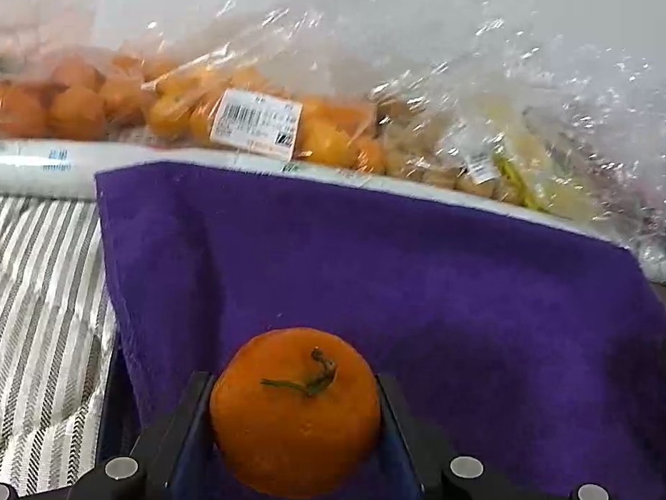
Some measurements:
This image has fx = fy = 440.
**I'd like to know the width of the large orange located at (293, 409). (Unit: centimeters) Digits only.**
3.9

**What is the direct line distance between the large orange located at (293, 409) and the purple towel located at (520, 336)? (Unit: centimeters) Digits only.**
18.2

**Distance of the large orange located at (293, 409) from the lens? (Unit: centimeters) Digits only.**
9.1

